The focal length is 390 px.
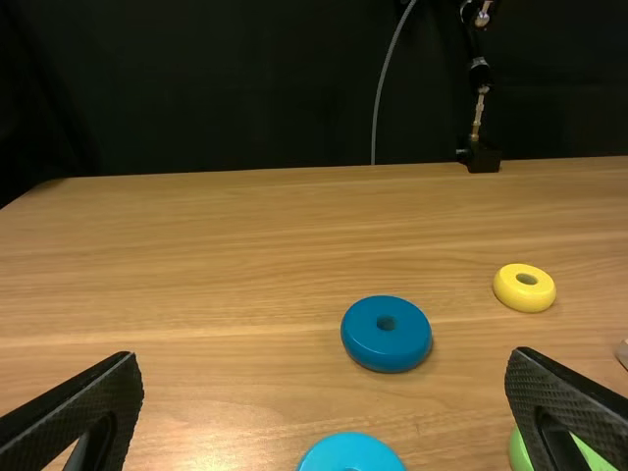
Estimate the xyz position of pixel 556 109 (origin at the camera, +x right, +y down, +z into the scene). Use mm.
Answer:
(428, -222, 679)

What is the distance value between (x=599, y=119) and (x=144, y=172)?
832 millimetres

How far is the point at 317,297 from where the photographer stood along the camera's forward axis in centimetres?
34.0

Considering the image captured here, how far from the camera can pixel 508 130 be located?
696 millimetres

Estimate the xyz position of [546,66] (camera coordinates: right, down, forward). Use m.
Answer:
(0.387, -0.283, 0.642)

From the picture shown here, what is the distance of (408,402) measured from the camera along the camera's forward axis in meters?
0.249

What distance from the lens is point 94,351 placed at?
0.292m

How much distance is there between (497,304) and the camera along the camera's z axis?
1.071 ft

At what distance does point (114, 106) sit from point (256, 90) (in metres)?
0.238

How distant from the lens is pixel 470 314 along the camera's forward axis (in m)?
0.317

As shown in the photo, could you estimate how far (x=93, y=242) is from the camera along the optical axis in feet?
1.409

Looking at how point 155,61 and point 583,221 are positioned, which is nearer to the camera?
point 583,221

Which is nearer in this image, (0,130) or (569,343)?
(569,343)

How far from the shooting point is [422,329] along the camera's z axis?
0.279 metres

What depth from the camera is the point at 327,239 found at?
1.389ft

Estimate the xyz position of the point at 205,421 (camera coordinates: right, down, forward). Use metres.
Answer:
(-0.071, 0.119, 0.241)

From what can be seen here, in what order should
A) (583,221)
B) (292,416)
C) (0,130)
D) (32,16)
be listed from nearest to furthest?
(292,416) < (583,221) < (0,130) < (32,16)

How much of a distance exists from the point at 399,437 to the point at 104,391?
20.5cm

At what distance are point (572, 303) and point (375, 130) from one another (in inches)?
17.21

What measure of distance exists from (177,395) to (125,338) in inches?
3.13

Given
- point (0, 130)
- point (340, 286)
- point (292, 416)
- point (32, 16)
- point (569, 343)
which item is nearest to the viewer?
point (292, 416)

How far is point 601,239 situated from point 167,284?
17.81 inches

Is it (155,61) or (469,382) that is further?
(155,61)
